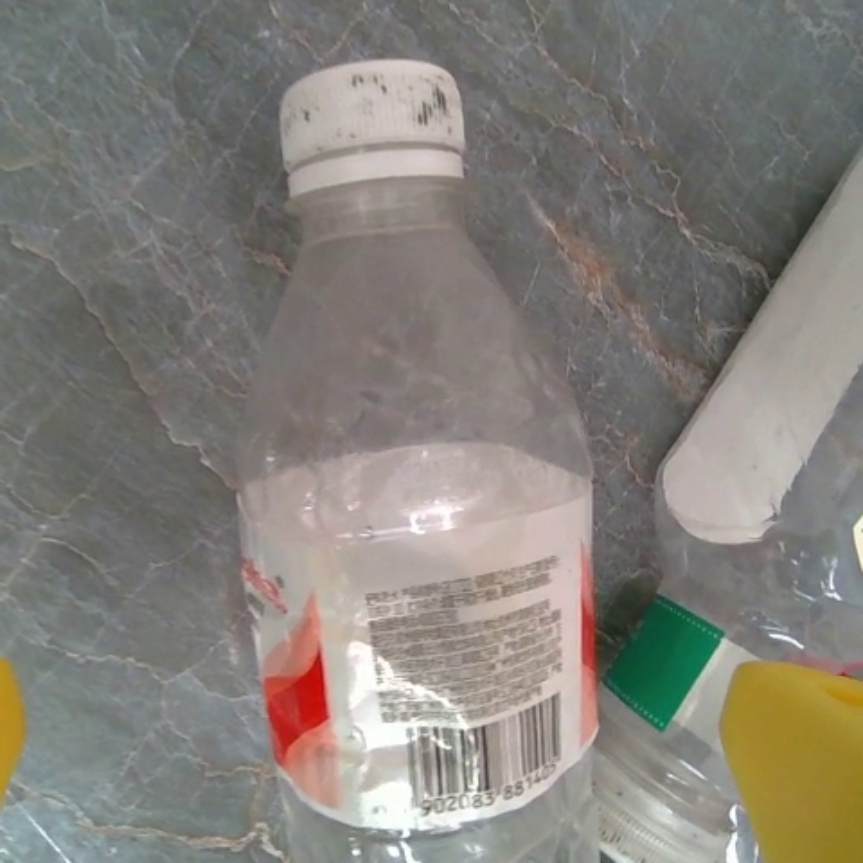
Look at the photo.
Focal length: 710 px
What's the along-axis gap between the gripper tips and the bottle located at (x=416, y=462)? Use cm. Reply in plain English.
The remaining forward travel before the fingers are even with the bottle located at (x=416, y=462) is 2.8 cm.

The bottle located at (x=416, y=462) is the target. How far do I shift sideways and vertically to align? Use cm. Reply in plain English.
In its own frame, the gripper should go toward the bottle located at (x=416, y=462) by 0.7 cm right and 2.0 cm up.

